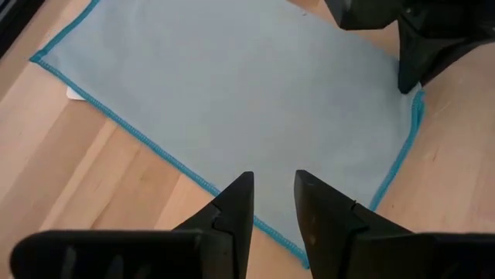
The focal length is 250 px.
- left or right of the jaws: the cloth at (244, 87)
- Left for the cloth at (244, 87).
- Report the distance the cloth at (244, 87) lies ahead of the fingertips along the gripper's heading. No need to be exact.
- 16 centimetres ahead.
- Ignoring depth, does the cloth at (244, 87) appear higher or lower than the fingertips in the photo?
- The cloth at (244, 87) is higher in the photo.
